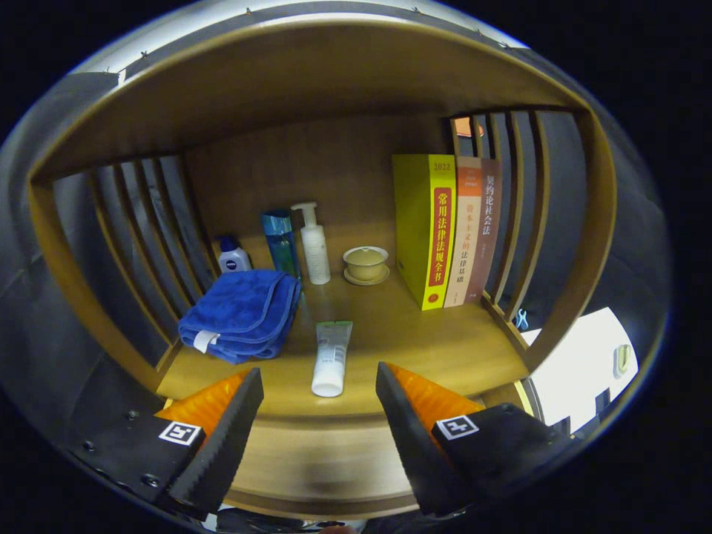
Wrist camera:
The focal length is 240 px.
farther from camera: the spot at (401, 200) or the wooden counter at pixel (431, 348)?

the spot at (401, 200)

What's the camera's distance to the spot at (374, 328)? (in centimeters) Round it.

about 36 centimeters

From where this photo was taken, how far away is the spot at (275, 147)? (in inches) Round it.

about 15 inches

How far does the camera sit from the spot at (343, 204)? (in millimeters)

about 456 millimeters

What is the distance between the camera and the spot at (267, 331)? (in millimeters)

about 301 millimeters

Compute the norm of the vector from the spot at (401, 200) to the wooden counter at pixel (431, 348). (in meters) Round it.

about 0.28 meters

